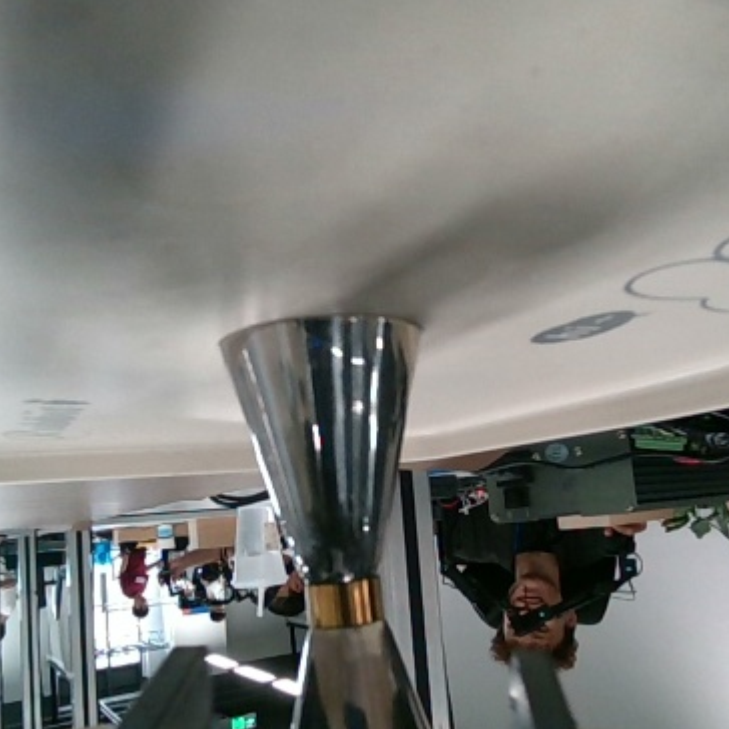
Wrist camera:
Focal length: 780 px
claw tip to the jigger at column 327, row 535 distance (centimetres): 4.3
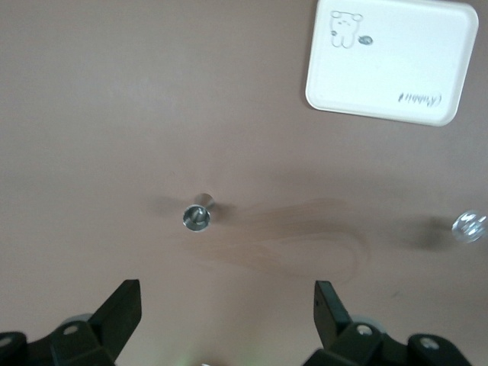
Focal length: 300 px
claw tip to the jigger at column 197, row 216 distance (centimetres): 36.3
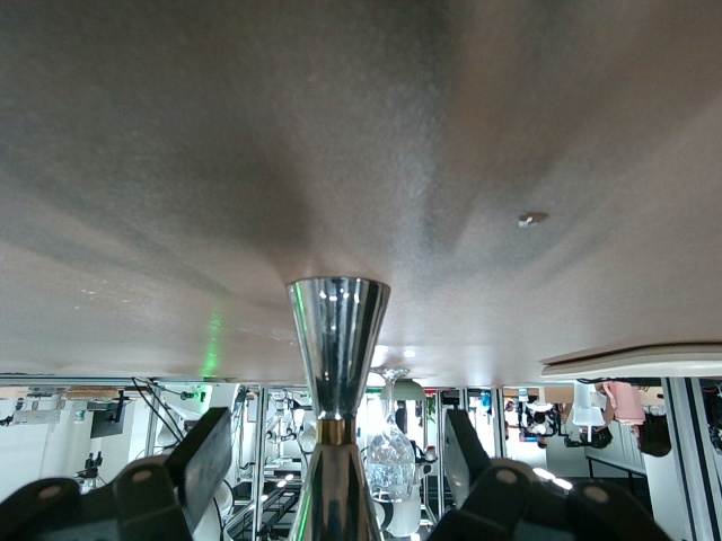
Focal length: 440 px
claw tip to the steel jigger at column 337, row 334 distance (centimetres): 4.2
